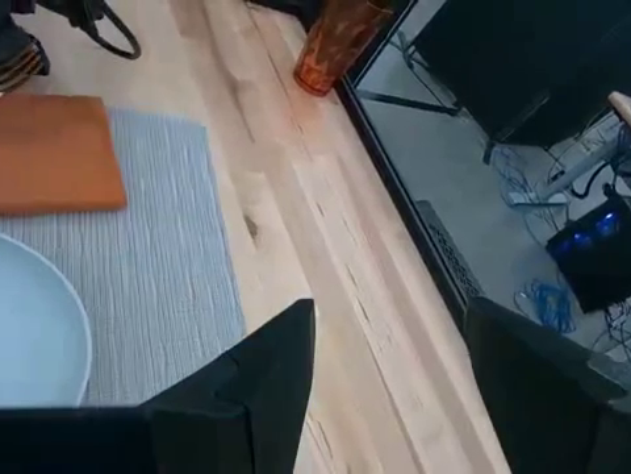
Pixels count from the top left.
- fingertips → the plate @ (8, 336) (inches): 11.7
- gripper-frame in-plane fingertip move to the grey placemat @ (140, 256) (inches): 7.5 left, then 3.4 down
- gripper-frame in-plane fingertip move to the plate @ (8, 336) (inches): 9.4 left, then 4.1 down
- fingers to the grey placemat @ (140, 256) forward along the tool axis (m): 0.238
